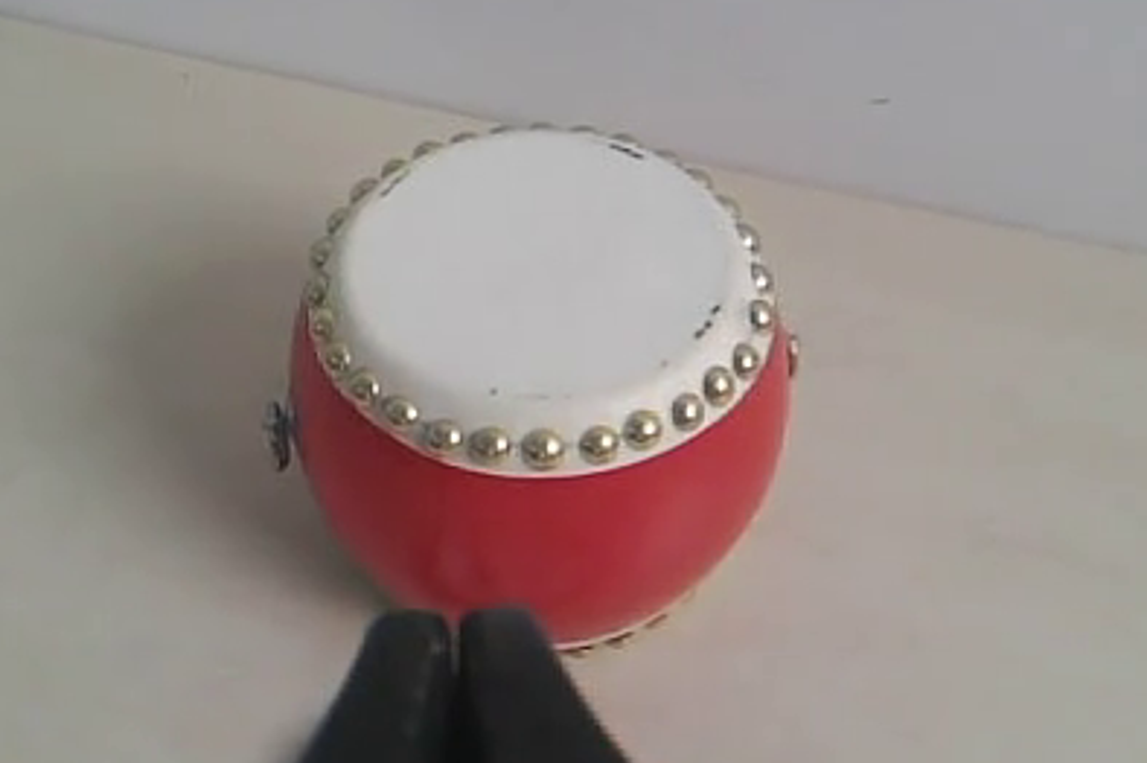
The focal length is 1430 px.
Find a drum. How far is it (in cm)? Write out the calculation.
Pixel: (542, 362)
Opposite edges: (297, 320), (781, 437)
Size in pixels = √((781 - 297)² + (437 - 320)²) = 498 px
Real size ≈ 12.9 cm
Depth = focal length · real size / size in pixels = 1430 · 12.9 / 498 = 37.0 cm
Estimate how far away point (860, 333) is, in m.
0.483
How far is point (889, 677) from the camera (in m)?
0.400
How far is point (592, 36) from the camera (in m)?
0.518
